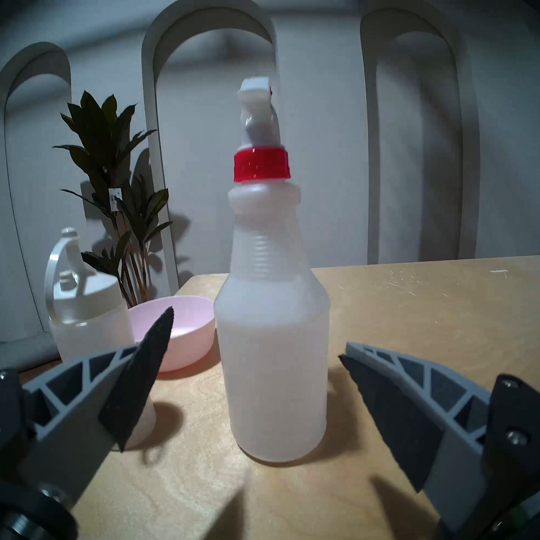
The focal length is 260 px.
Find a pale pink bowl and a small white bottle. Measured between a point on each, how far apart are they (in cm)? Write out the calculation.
Pale pink bowl: at (192, 336), depth ≈ 26.1 cm
Small white bottle: at (86, 304), depth ≈ 15.5 cm
Difference in the image plane ≈ 6.1 cm
Depth difference = 26.1 - 15.5 = 10.6 cm
Total distance = √(difference in the image plane² + depth difference²) = √(6.1² + 10.6²) = 12.2 cm
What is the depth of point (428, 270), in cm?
52.4
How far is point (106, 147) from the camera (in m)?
1.284
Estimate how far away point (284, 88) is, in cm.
141.1
